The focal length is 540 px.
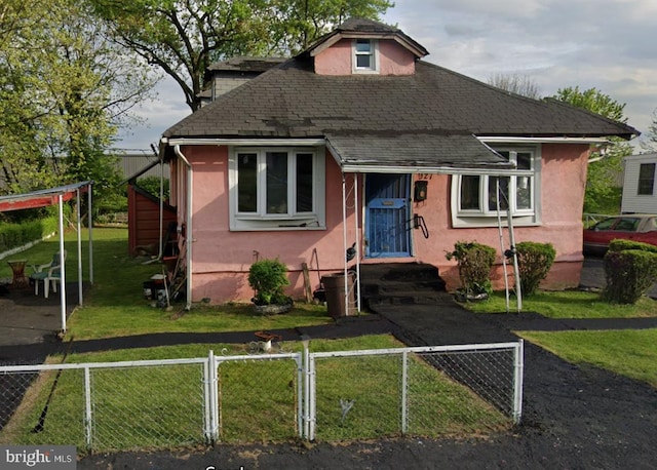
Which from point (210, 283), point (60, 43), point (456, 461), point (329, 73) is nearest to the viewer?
point (456, 461)

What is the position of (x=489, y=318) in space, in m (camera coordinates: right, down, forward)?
(2.94, 1.53, 9.84)

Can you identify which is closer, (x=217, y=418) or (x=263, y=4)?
(x=217, y=418)

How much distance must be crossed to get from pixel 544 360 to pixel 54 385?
638 centimetres

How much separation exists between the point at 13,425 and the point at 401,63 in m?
11.7

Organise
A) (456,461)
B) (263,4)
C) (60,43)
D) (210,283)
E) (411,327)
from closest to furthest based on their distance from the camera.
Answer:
(456,461), (411,327), (210,283), (60,43), (263,4)

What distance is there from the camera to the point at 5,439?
4.97 metres

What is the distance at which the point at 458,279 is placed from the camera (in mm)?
12258

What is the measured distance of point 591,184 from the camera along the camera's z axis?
32.1 metres

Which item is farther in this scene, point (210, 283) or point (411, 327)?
point (210, 283)

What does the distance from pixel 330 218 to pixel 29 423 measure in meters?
7.31

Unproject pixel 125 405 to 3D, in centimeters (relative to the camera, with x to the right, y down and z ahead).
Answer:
(-216, 182, 572)

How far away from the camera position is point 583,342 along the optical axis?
28.0ft

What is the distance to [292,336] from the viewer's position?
8.81 m

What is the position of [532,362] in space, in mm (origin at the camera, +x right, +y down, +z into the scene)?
(2800, 1756, 7379)

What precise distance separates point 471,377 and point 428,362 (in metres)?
0.78

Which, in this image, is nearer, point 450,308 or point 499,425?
point 499,425

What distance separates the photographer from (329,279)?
999cm

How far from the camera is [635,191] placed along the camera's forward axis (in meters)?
28.8

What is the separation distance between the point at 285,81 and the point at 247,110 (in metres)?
1.84

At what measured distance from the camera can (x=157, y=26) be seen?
98.0 ft

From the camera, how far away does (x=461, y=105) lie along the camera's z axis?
12.9 metres

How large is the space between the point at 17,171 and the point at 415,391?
66.0 ft
